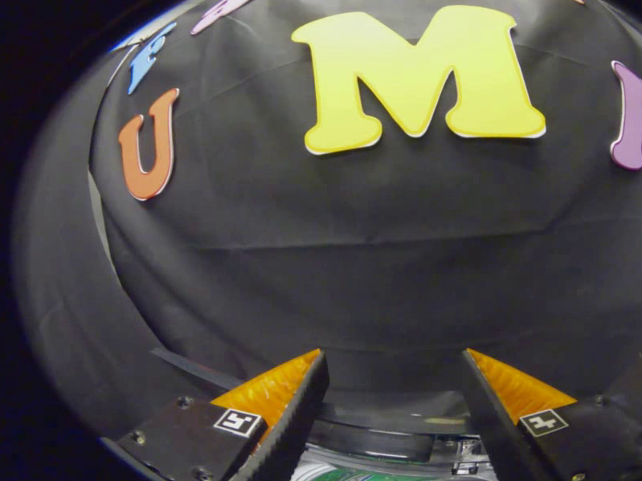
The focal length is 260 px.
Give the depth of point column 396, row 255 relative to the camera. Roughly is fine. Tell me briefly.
The camera is separated from point column 396, row 255 by 16 inches.
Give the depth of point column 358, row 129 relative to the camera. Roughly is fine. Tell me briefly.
The camera is separated from point column 358, row 129 by 13 inches.
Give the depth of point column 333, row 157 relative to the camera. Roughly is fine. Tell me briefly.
The camera is separated from point column 333, row 157 by 15 inches.
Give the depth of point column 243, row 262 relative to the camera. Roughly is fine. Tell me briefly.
The camera is separated from point column 243, row 262 by 21 inches.
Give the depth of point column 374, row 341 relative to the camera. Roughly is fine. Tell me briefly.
The camera is separated from point column 374, row 341 by 19 inches.
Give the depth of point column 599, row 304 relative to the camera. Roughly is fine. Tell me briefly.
The camera is separated from point column 599, row 304 by 10 inches.
